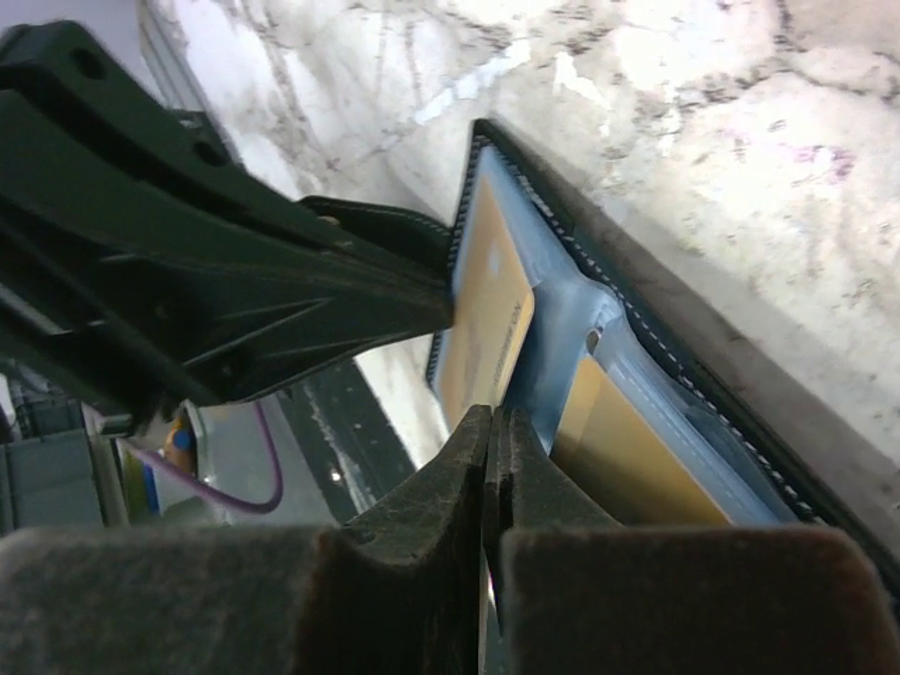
- As pictured, are the gripper fingers to the right or the left of the tan credit card near <613, 456>?
[a] left
[b] right
- a
- The gripper stays where it is. In which sideways direction in the picture should the card holder near <592, 312> be moved to line up with it?
[a] left
[b] right
- a
- Which direction on screen, down or up, brings the tan credit card near <613, 456> to the card holder near <592, 312>?
[a] up
[b] down
- a
